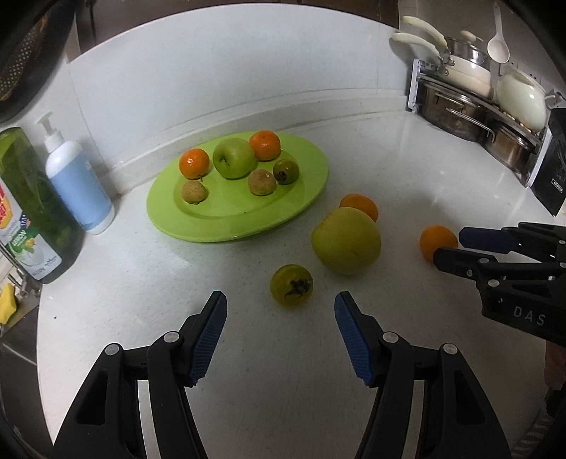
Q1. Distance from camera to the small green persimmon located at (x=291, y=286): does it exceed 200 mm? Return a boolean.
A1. false

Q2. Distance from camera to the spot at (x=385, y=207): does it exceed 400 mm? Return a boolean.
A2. false

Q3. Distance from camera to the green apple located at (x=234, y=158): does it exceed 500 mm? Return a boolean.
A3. false

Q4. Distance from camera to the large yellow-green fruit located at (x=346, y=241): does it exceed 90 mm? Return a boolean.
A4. true

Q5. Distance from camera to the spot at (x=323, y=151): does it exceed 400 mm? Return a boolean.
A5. false

